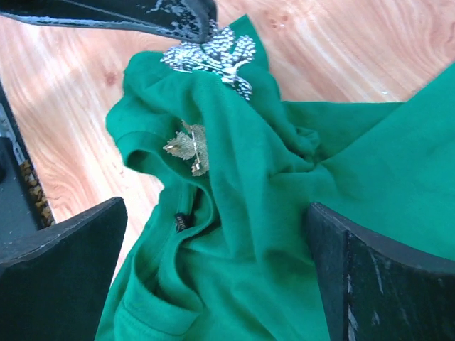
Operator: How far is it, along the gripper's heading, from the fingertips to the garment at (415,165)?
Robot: 0.049 meters
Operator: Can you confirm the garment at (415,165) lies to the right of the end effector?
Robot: Yes
